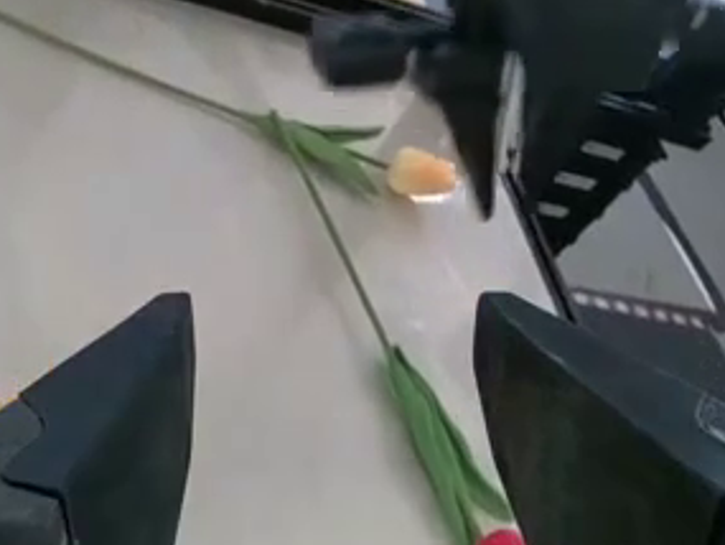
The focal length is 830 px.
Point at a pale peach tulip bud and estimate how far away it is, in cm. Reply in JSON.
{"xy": [418, 176], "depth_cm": 56.1}
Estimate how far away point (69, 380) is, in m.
0.079
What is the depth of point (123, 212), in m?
0.460
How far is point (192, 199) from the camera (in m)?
0.491
